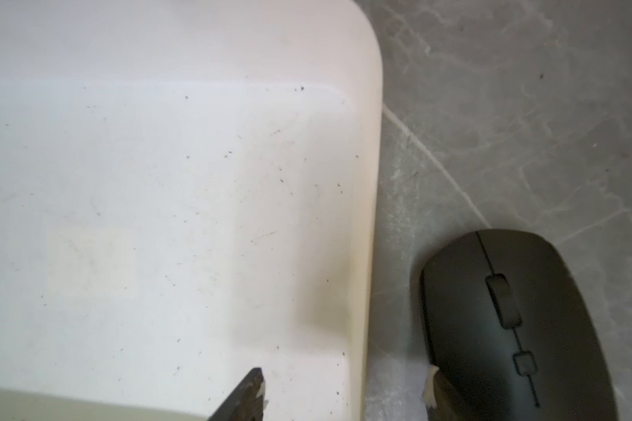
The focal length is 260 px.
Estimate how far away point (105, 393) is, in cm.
13.6
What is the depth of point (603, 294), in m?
0.108
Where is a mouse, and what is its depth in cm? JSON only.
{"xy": [514, 347], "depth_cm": 9.0}
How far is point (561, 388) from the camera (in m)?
0.087
